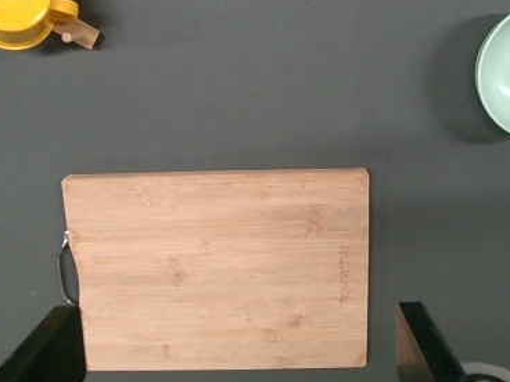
Suppose the image were accidentally flipped top-to-bottom. On which side of centre would the yellow mug then be, right or left?
1: right
2: left
2: left
Starting at the middle of the photo, does the path to the yellow mug head away from or towards the right border?
1: away from
2: towards
1: away from
